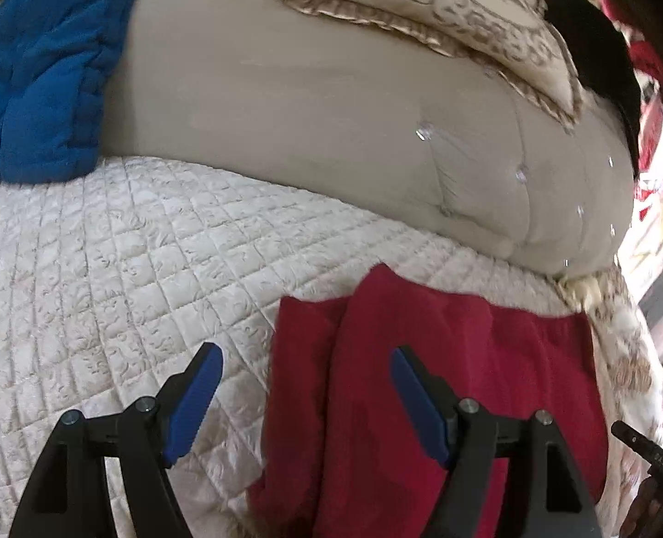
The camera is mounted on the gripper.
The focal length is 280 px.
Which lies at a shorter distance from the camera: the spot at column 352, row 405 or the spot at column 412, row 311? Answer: Should be the spot at column 352, row 405.
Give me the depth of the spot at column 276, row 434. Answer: 13.2 centimeters from the camera.
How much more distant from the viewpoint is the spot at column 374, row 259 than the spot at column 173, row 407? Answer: The spot at column 374, row 259 sits 23.1 centimeters further back.
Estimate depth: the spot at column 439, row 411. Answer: The spot at column 439, row 411 sits about 7.2 centimeters away.
